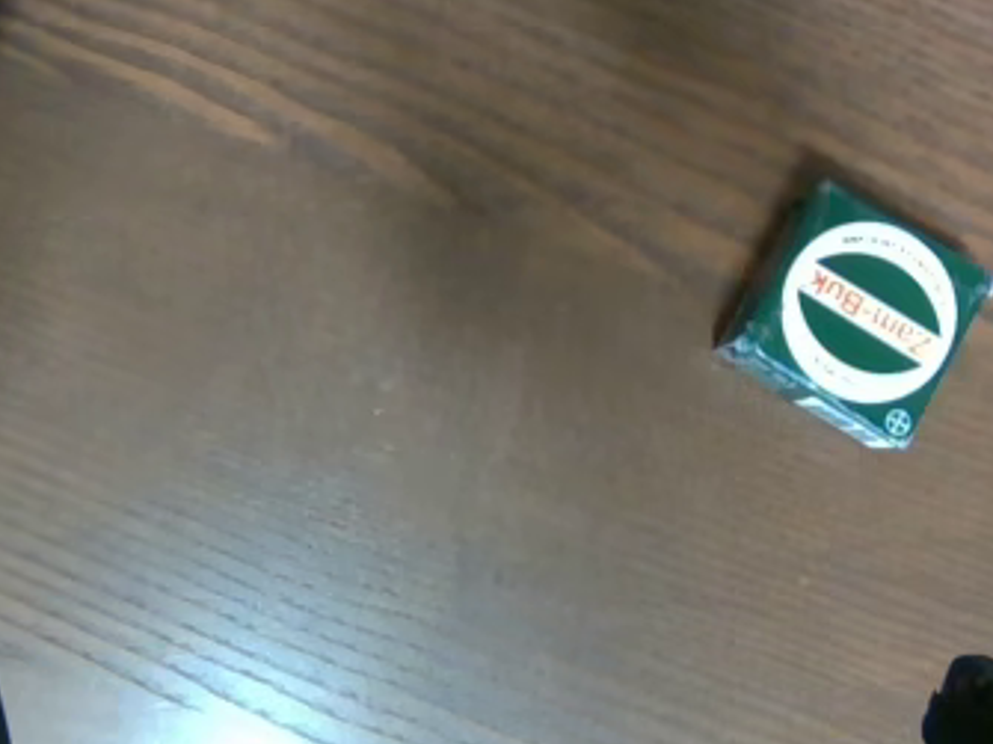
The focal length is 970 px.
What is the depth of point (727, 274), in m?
0.324
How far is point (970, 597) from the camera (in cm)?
31.8
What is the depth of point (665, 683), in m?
0.313
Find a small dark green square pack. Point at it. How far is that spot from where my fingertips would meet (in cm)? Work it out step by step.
Where the fingertips would meet: pixel (447, 713), depth ≈ 9.5 cm
Small dark green square pack: pixel (869, 297), depth ≈ 29.8 cm
Forward = object depth - fingertip depth = 29.8 - 9.5 = 20.3 cm
Right of the fingertips ≈ 12.9 cm
Down from the fingertips ≈ -5.7 cm
Total distance = sqrt(forward^2 + right^2 + down^2) = sqrt(20.3^2 + 12.9^2 + (-5.7)^2) = 24.7 cm
